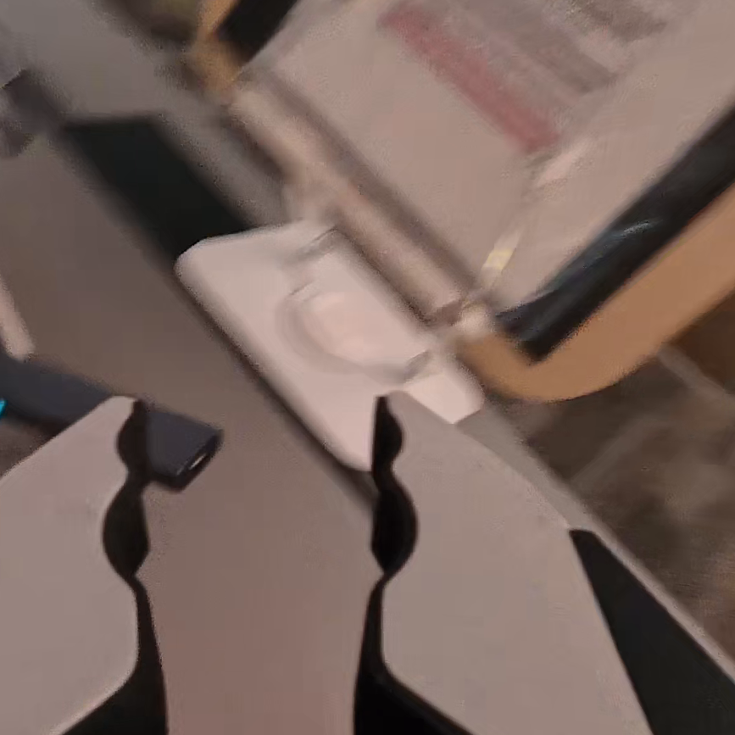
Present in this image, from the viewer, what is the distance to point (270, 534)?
386 millimetres

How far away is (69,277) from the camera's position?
0.443m

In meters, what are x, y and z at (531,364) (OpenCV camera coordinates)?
(0.079, 0.003, 0.367)

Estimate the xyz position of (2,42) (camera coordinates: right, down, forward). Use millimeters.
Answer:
(-301, -260, 550)

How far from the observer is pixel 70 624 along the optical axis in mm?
72

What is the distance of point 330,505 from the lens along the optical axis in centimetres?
42.4

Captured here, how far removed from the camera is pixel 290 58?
41.9cm

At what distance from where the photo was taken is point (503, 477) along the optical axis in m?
0.106

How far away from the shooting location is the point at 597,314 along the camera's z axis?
14.07 inches

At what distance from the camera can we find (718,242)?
0.341m

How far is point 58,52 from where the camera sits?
0.634 metres
